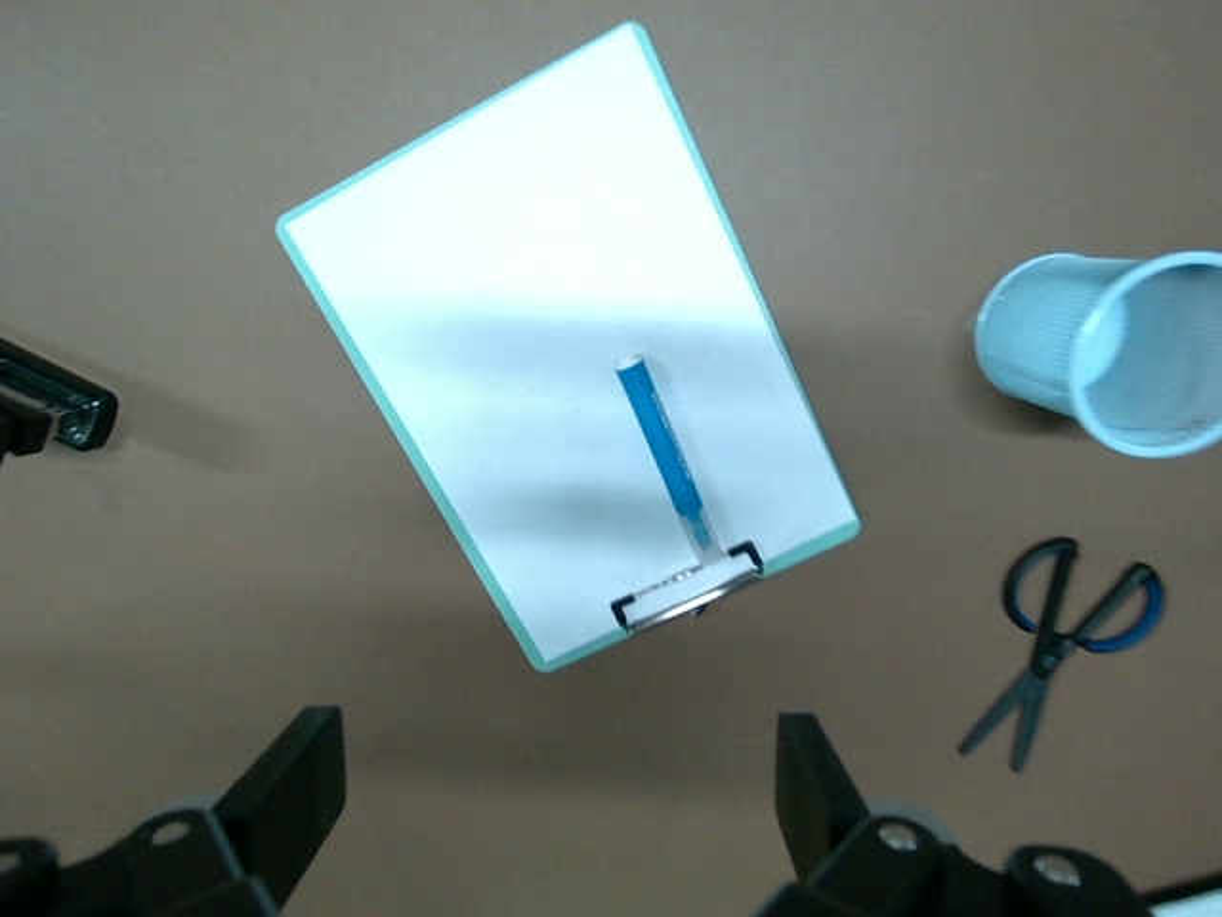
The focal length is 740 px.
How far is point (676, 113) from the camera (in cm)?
38.4
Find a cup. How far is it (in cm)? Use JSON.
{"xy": [1110, 342], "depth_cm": 40.5}
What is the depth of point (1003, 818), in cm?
50.1
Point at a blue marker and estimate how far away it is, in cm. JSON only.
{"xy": [631, 367], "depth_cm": 40.5}
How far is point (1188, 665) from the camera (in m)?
0.468
